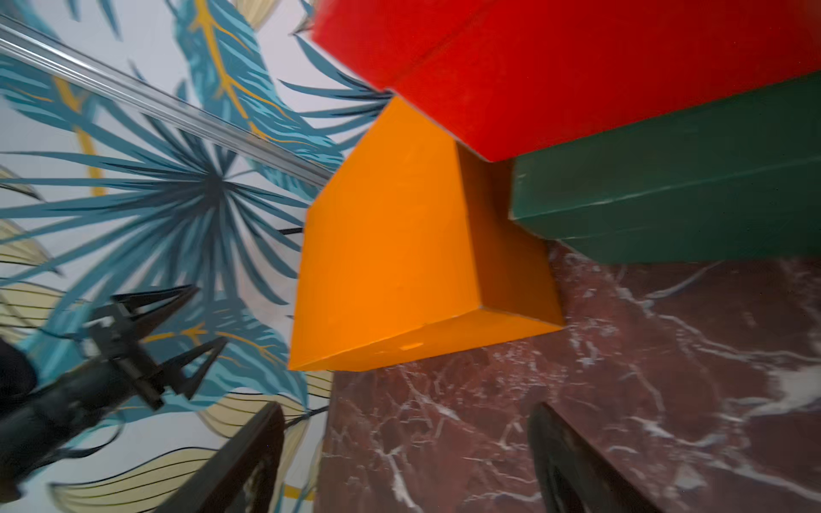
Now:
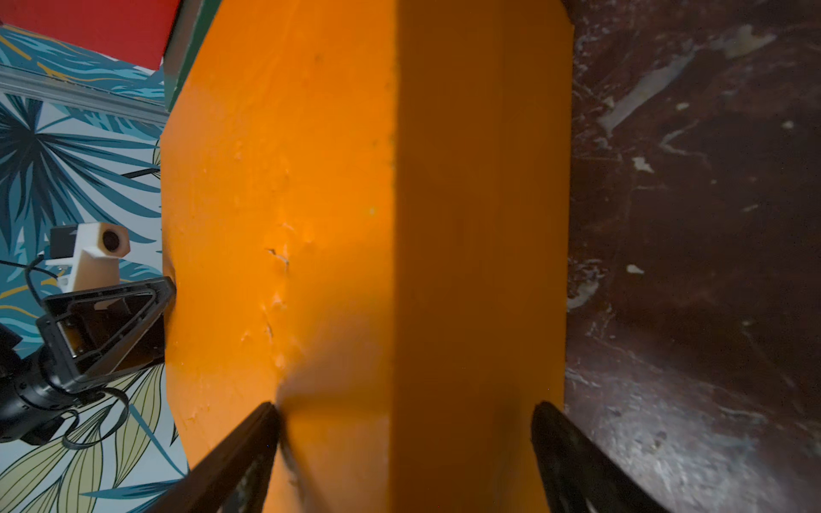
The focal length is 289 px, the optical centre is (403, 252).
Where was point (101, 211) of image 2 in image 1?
[251, 262]
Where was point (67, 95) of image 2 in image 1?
[258, 151]
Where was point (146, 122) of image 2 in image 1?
[309, 183]
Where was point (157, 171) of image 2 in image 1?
[303, 231]
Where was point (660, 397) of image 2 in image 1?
out of view
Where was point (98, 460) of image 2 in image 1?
out of view
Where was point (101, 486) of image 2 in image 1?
out of view
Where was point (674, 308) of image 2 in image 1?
out of view
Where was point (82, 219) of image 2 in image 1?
[234, 269]
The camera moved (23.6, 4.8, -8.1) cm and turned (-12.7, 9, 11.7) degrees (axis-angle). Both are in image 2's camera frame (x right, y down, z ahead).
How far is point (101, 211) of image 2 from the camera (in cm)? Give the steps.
Same point in image 1: (251, 262)
Lens distortion: small
Without the rotation = (251, 262) rotated by (12.7, -9, -11.7) degrees = (186, 235)
Disparity in x = 186 - 101 = 85 px
Pixels from centre = 186 - 403 = -217 px
Depth = (focal length * move right - pixels from centre * move ahead) / disparity = (289 * 23.6 - (-217) * (-8.1)) / 85 = (6820.4 - 1757.7) / 85 = 5062.7 / 85 = 59.6 cm
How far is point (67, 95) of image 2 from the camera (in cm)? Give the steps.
Same point in image 1: (258, 151)
Lens distortion: small, but non-square pixels can throw off triangulation
Depth ≈ 56.5 cm
